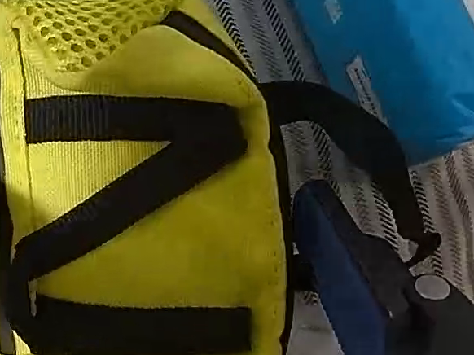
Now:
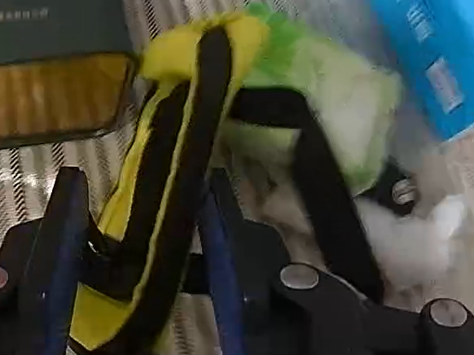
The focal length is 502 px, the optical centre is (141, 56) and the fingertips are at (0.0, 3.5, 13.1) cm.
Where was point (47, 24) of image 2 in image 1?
out of view
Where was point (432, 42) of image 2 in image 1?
[346, 25]
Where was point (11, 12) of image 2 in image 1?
out of view
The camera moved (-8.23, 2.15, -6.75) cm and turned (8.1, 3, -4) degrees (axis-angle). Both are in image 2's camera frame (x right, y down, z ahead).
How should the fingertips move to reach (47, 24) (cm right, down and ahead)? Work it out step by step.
Match in image 1: out of view, so can't triangulate
Depth by eye ≈ 13.7 cm
Right of the camera = (x − centre x) × depth ÷ focal length = (47 − 141) × 13.7 ÷ 502 = -2.6 cm
Down from the camera = (y − centre y) × depth ÷ focal length = (24 − 56) × 13.7 ÷ 502 = -0.9 cm
Offset = (right, down, depth) − fingertips = (-2.6, -0.9, 13.7) − (0.0, 3.5, 13.1) = (-2.6, -4.4, 0.6) cm
Between the fingers? no
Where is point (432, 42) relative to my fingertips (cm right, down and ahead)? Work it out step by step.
Match in image 1: (346, 25)
Lens distortion: too large to triangulate
Depth by eye ≈ 20.1 cm
Right of the camera ≈ 13.2 cm
Down from the camera ≈ -0.6 cm
Offset = (right, down, depth) − fingertips = (13.2, -0.6, 20.1) − (0.0, 3.5, 13.1) = (13.2, -4.1, 7.0) cm
Between the fingers? no
